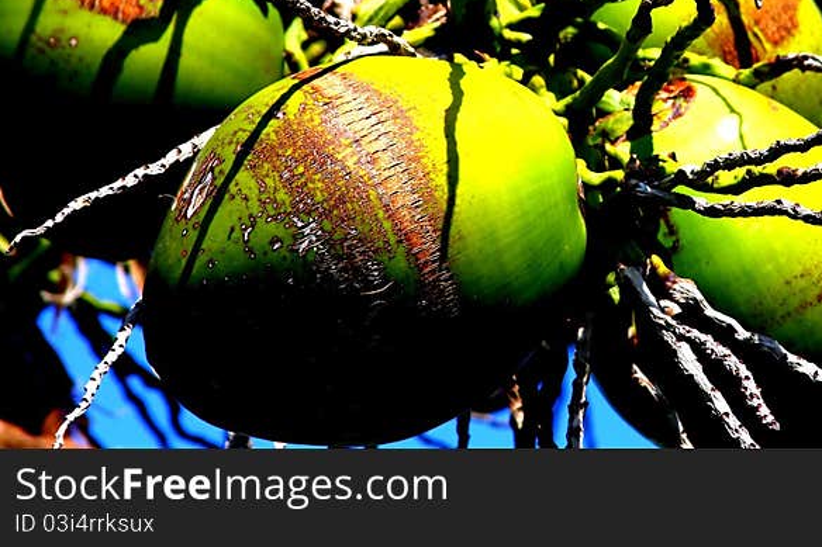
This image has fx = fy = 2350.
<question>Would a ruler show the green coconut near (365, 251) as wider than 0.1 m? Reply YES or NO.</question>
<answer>YES.</answer>
